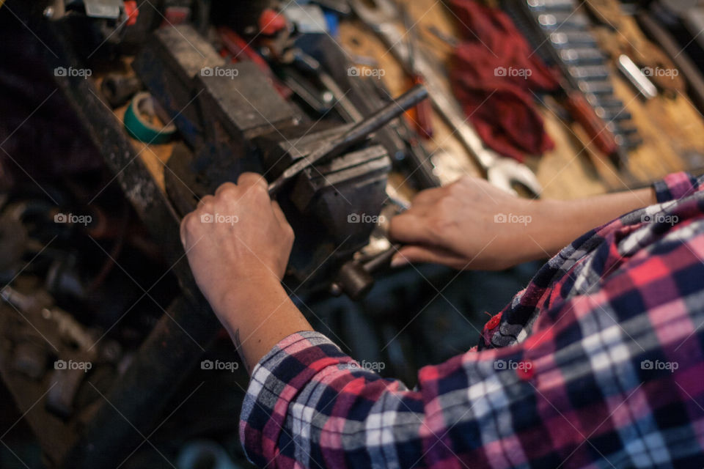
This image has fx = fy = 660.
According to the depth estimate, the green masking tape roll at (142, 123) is 67.5 cm from the camera.
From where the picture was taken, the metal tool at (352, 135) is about 60.7 cm away.
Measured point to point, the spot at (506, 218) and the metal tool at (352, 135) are 20.7 cm apart.
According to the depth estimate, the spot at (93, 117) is 70.8 cm from the camera.
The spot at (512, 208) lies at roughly 71.5 cm from the camera.
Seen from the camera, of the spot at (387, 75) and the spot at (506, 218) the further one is the spot at (387, 75).
